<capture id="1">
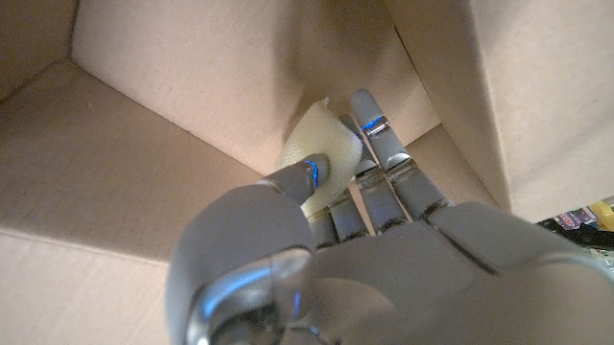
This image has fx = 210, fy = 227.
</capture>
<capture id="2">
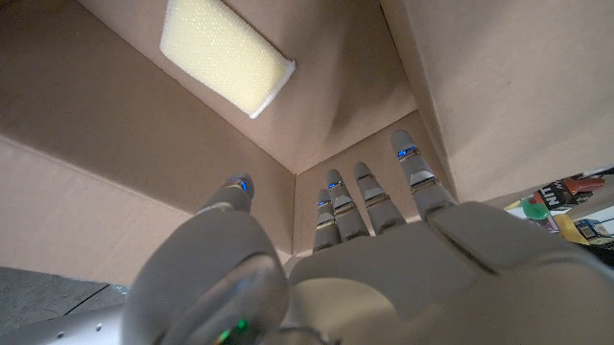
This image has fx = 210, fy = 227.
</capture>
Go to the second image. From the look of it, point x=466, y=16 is 3.1 inches from the camera.
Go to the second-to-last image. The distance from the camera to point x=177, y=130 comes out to 8.7 inches.
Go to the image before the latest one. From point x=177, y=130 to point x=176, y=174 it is 2.0 inches.
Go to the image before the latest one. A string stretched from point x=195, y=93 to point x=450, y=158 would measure 10.4 inches.
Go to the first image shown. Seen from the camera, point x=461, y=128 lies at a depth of 5.9 inches.
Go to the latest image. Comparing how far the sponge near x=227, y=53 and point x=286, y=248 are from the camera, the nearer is the sponge near x=227, y=53.
